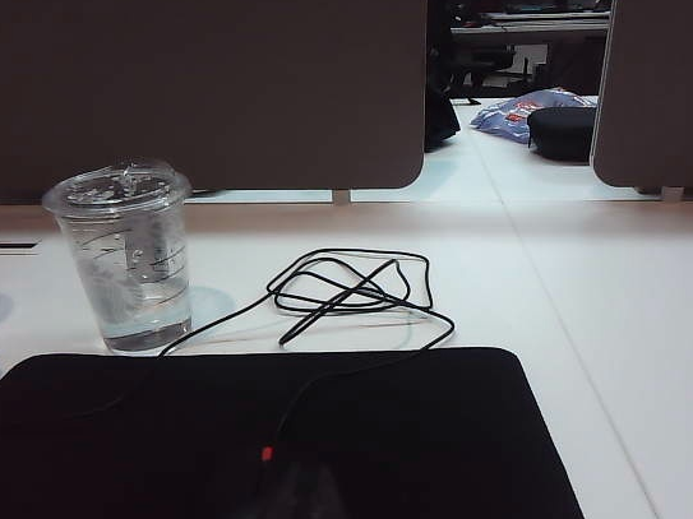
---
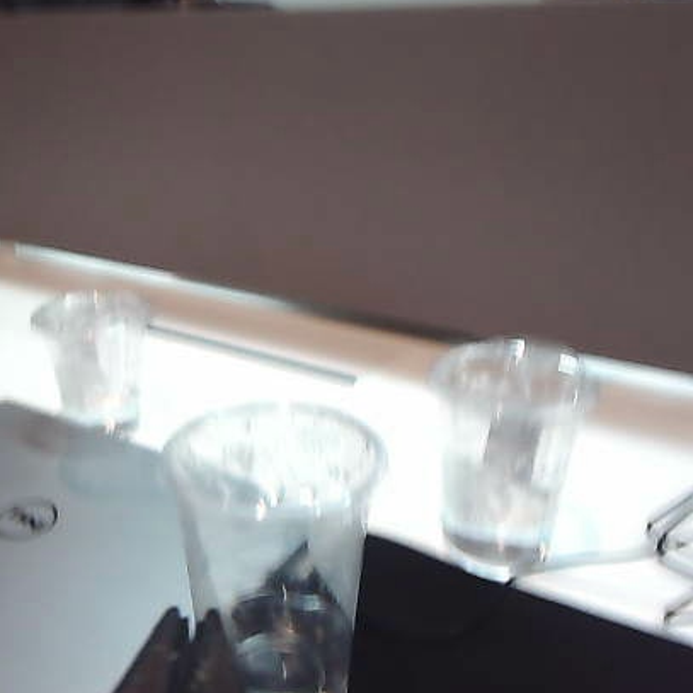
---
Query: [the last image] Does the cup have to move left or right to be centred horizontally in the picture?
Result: left
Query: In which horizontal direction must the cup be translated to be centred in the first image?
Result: right
